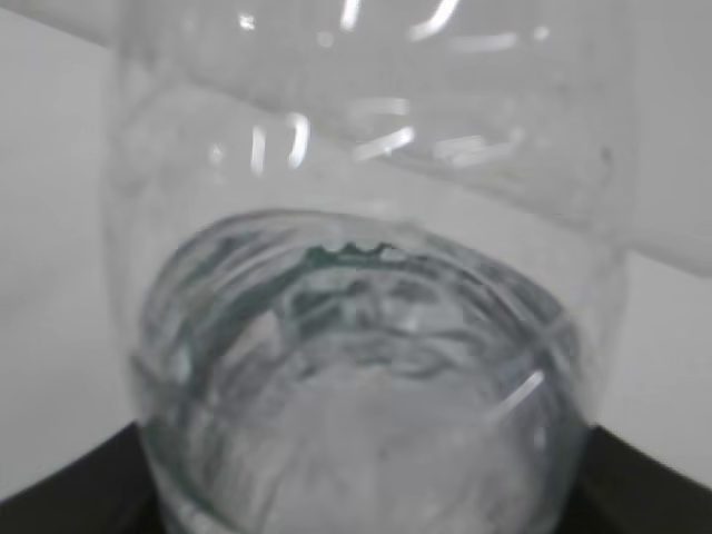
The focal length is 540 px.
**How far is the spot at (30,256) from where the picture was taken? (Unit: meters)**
Depth: 0.301 m.

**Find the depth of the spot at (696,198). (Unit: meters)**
Roughly 0.401 m from the viewpoint.

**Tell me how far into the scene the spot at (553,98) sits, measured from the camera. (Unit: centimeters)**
About 39.9 cm from the camera.

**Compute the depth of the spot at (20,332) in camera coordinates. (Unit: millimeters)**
Estimated at 260 mm.

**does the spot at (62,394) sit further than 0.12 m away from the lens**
Yes.

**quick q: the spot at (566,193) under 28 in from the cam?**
Yes.

